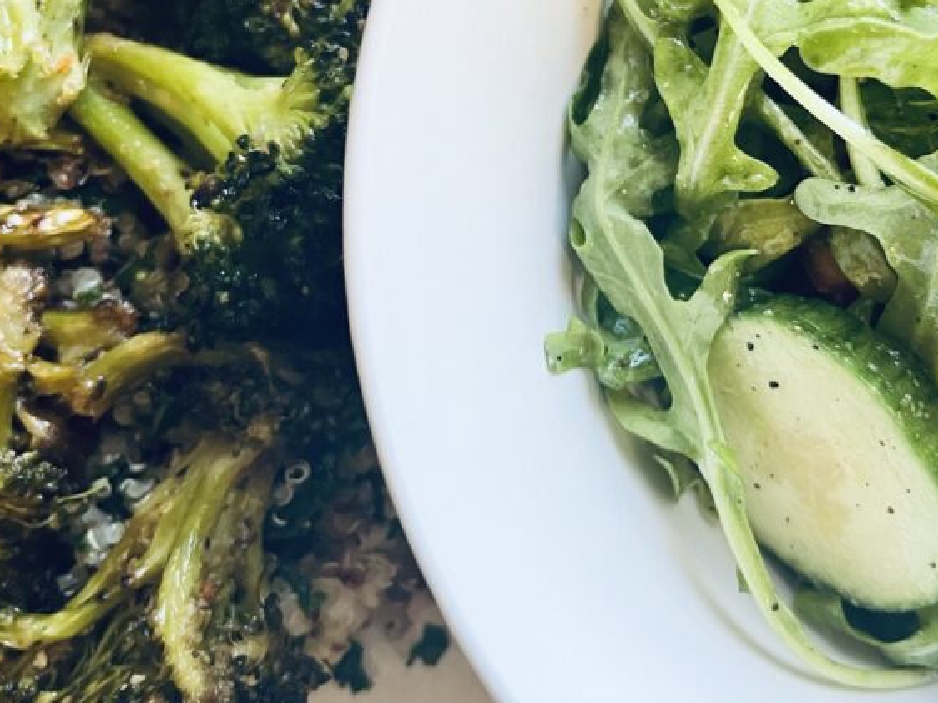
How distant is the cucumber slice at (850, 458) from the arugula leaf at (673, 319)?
28 millimeters

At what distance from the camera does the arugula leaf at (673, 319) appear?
239 millimeters

